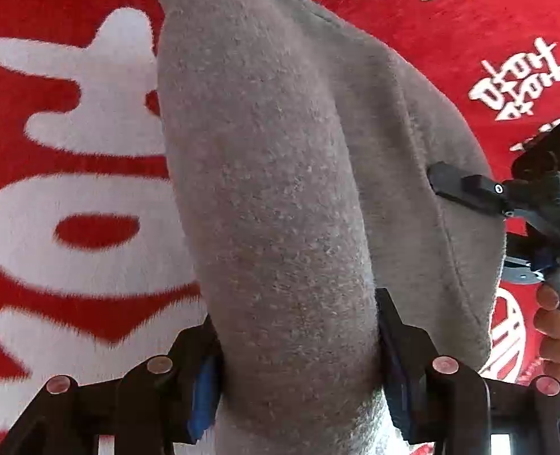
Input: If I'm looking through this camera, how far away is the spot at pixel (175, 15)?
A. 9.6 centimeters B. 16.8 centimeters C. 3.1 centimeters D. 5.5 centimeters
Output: A.
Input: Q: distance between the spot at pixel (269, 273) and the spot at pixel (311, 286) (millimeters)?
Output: 12 millimeters
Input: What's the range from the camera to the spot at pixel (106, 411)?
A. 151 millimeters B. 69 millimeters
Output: B.
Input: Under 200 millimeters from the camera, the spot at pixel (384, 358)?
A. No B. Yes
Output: B.
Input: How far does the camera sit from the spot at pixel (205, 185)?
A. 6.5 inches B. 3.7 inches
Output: B.
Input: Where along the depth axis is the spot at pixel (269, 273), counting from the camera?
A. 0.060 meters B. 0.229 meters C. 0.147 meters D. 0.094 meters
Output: D.
